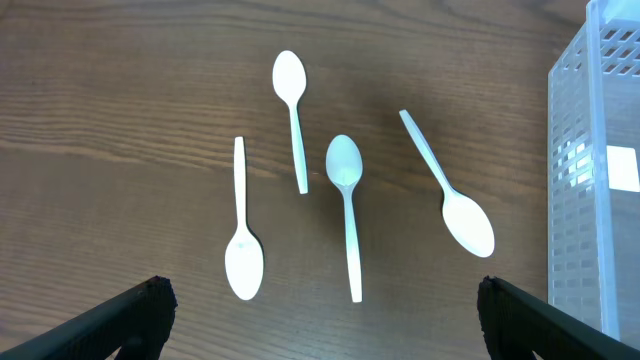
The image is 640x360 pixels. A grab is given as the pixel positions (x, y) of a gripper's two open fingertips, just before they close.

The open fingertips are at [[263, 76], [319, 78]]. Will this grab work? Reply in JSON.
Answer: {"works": true}

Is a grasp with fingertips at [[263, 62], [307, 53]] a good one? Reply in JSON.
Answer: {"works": false, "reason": "slips"}

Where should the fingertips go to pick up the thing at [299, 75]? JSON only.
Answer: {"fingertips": [[265, 81], [315, 78]]}

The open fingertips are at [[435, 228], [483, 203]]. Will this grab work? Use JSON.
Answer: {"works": true}

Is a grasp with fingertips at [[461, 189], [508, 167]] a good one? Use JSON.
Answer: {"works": false, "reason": "misses"}

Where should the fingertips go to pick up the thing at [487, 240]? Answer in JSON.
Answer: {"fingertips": [[446, 264], [483, 186]]}

